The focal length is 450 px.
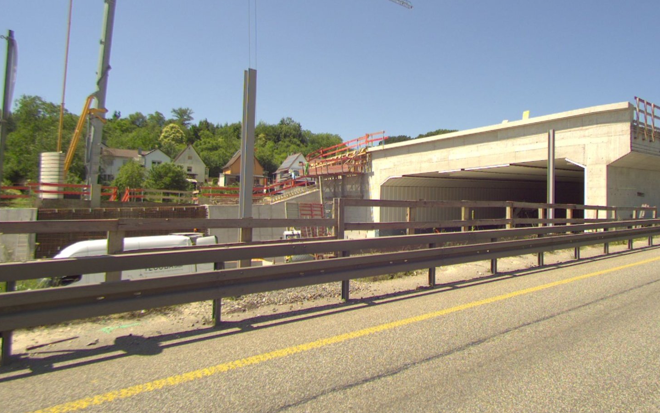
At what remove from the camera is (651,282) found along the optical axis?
8.02 meters

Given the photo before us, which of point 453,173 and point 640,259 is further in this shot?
point 453,173

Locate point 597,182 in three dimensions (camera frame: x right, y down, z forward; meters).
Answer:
(13.96, -1.19, 22.96)

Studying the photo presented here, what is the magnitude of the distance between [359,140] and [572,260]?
88.8 ft

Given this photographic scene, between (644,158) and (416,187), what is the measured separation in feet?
57.9

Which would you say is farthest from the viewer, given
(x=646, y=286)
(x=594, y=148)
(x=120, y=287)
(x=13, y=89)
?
(x=594, y=148)

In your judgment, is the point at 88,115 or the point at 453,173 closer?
the point at 453,173

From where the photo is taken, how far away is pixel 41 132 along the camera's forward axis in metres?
69.8

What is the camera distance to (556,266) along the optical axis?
1011 cm

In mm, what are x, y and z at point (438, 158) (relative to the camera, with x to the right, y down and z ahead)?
(7598, -3212, 31311)

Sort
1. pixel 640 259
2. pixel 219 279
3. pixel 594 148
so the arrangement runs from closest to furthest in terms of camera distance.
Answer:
1. pixel 640 259
2. pixel 219 279
3. pixel 594 148

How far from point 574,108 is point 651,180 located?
755 centimetres

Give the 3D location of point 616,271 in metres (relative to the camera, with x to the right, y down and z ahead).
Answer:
(6.03, 1.32, 9.30)

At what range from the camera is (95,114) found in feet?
122

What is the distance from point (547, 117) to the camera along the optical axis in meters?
24.9

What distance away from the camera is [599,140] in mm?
22961

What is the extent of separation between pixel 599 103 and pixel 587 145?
2125mm

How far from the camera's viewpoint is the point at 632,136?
21.7 metres

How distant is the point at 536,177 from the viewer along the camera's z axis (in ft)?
133

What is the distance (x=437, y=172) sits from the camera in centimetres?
3267

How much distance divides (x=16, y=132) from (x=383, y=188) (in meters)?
61.5

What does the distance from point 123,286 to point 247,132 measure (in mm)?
7894

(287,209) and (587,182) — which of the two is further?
(287,209)
